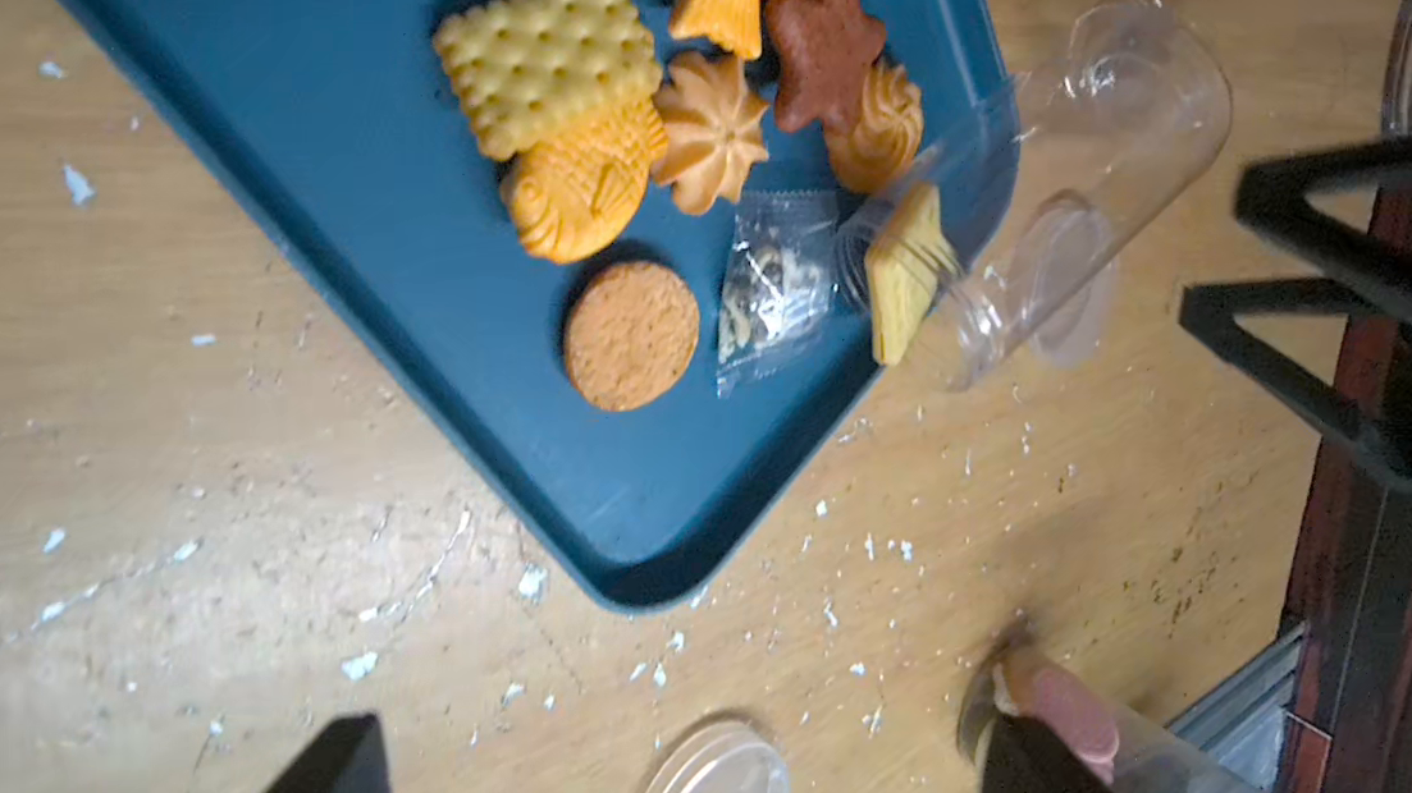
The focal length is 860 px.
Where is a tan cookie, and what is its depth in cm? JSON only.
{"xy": [635, 316], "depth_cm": 24.5}
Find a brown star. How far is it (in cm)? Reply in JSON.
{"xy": [823, 33], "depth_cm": 25.0}
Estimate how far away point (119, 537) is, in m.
0.189
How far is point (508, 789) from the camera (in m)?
0.267
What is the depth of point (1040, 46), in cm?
34.9
